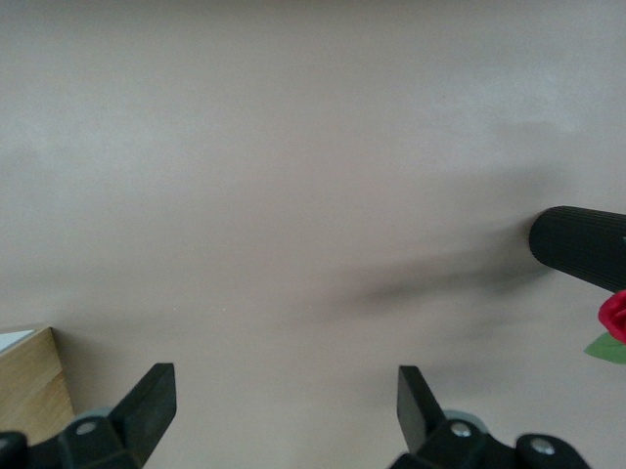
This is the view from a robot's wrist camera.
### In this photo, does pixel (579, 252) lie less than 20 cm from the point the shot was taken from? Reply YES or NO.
NO

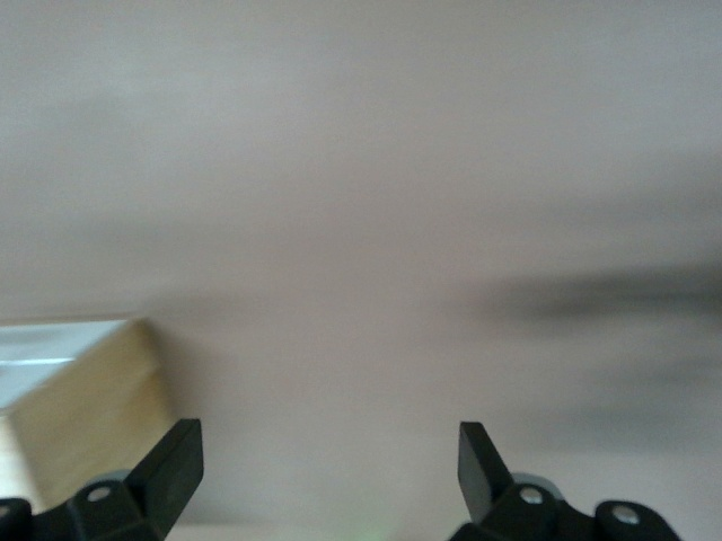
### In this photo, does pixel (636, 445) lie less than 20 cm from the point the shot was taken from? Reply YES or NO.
NO

